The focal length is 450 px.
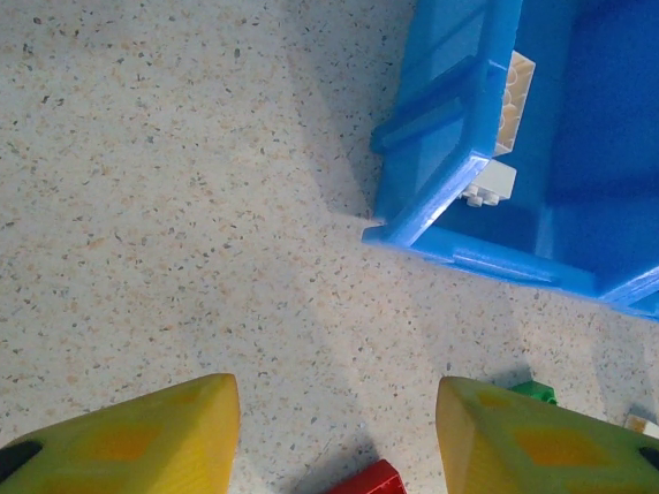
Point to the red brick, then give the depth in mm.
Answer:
(360, 492), 253 mm

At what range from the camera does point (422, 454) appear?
0.29 metres

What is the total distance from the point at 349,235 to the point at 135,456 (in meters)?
0.21

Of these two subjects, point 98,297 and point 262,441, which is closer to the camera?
point 98,297

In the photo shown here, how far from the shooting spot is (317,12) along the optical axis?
266 mm

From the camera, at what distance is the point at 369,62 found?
277 mm

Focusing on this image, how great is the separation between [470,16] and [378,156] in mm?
100

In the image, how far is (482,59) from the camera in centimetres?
17.5

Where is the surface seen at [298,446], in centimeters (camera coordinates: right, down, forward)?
(-1.8, 11.5, 26.1)

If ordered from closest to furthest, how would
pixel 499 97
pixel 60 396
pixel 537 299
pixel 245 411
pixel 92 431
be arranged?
pixel 92 431 → pixel 499 97 → pixel 60 396 → pixel 245 411 → pixel 537 299

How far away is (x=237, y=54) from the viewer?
251 millimetres

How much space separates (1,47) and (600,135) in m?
0.34

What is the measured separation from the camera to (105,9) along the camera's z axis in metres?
0.23

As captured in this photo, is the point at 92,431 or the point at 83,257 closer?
the point at 92,431

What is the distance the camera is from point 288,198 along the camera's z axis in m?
0.26

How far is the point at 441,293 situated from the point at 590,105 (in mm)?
163

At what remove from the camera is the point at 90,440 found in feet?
0.22

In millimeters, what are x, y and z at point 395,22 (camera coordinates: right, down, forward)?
(43, -145, 284)
